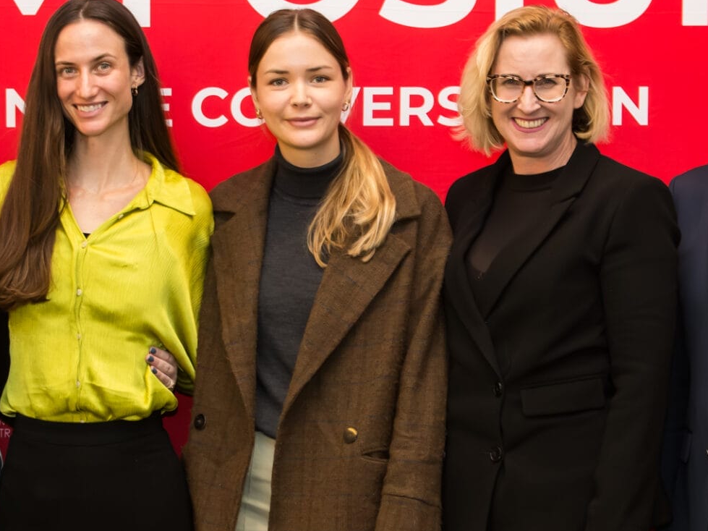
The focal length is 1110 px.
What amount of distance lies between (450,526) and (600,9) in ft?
5.94

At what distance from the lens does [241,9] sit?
3557 mm

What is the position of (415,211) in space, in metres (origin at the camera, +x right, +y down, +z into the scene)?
(0.15, -0.13, 2.75)

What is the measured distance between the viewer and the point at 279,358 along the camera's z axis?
8.83 feet

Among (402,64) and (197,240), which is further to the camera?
(402,64)

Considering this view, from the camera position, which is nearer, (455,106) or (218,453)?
(218,453)

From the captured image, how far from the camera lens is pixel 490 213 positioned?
277cm

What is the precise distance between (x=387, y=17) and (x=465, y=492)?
1.65 metres

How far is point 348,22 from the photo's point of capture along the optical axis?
11.7 ft

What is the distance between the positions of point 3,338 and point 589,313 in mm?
1485

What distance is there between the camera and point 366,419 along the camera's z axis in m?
2.62

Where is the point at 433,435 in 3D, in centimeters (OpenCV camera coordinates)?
(18, 40, 259)

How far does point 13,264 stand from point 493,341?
120 cm

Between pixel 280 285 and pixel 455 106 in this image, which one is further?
pixel 455 106

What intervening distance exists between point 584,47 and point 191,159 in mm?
1400

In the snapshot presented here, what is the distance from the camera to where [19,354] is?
9.02 feet

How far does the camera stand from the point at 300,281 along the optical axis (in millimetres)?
2701

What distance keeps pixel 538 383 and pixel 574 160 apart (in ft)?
1.79

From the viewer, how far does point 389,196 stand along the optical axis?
2.75m

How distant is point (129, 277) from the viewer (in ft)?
8.98

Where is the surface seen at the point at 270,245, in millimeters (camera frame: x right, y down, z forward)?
(-212, -50, 2777)
